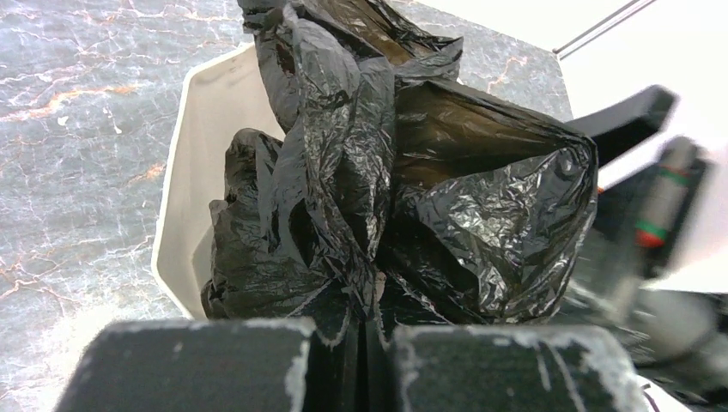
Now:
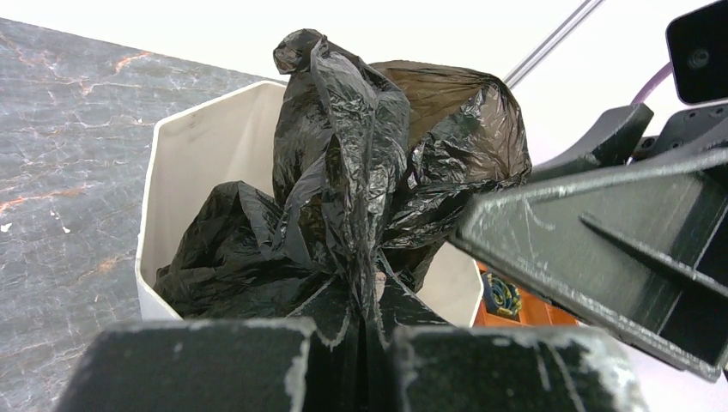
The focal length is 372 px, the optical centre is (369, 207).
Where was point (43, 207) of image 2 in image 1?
[96, 103]
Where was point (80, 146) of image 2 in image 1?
[132, 38]
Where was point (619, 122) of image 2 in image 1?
moved
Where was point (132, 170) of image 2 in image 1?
[184, 72]
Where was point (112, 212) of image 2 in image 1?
[161, 116]
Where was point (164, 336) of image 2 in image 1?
on the gripper
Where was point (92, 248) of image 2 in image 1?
[141, 152]
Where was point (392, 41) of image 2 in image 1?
out of view
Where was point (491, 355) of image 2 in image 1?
on the gripper
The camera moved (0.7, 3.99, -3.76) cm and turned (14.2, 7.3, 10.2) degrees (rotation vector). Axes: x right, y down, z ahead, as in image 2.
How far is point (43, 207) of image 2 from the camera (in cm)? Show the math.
Match in image 1: (96, 103)
Lens distortion: small
Without the rotation = (96, 103) rotated by (-14.2, -7.3, -10.2) degrees = (15, 249)
Shift in y = 249 − 207 = 42 px
Pixels from centre = 249 − 207 = 42 px
Depth = (focal length × move down − pixels from centre × move ahead) ÷ shift = (372 × 3.99 − 42 × (-3.76)) ÷ 42 = (1484.28 − (-157.92)) ÷ 42 = 1642.2 ÷ 42 = 39.1 cm
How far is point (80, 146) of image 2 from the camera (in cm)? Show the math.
Match in image 1: (132, 38)
Lens distortion: small
Without the rotation = (132, 38) rotated by (-14.2, -7.3, -10.2) degrees = (59, 177)
Shift in y = 177 − 146 = 31 px
Pixels from centre = 177 − 207 = -30 px
Depth = (focal length × move down − pixels from centre × move ahead) ÷ shift = (372 × 3.99 − (-30) × (-3.76)) ÷ 31 = (1484.28 − 112.8) ÷ 31 = 1371.48 ÷ 31 = 44.2 cm
